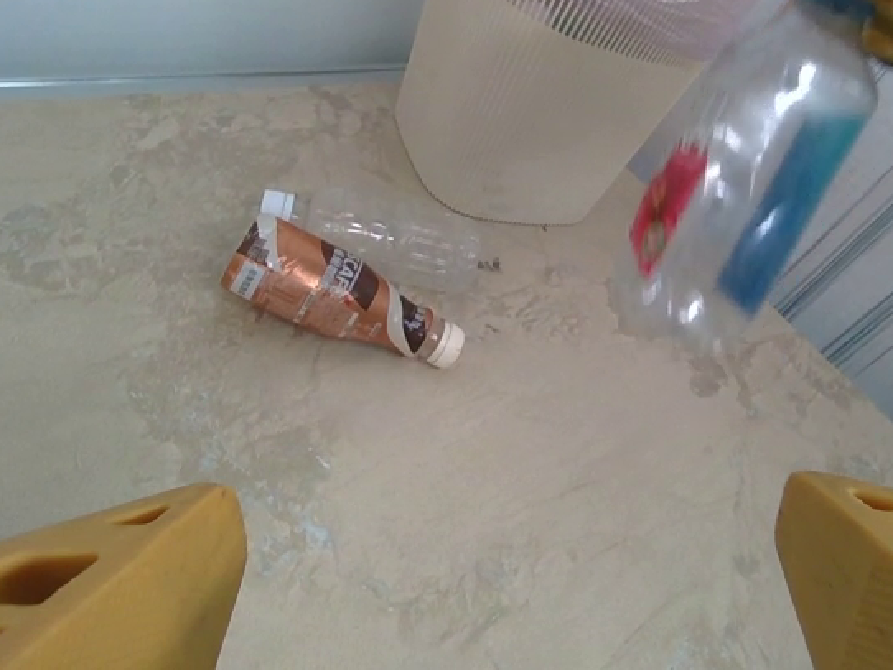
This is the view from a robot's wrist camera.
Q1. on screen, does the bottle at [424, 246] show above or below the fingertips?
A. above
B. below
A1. A.

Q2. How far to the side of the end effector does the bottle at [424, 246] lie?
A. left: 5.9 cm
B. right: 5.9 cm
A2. A.

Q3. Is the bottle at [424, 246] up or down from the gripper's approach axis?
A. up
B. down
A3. B.

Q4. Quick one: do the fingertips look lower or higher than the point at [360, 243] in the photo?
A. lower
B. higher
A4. A.

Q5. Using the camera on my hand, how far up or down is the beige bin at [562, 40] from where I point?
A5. Up: 1.6 cm

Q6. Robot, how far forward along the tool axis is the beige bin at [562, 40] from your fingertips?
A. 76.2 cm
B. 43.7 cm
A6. B.

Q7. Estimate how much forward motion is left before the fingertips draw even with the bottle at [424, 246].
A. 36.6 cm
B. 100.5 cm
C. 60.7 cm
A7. A.

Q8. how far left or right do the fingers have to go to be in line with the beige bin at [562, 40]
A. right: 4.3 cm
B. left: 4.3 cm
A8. A.

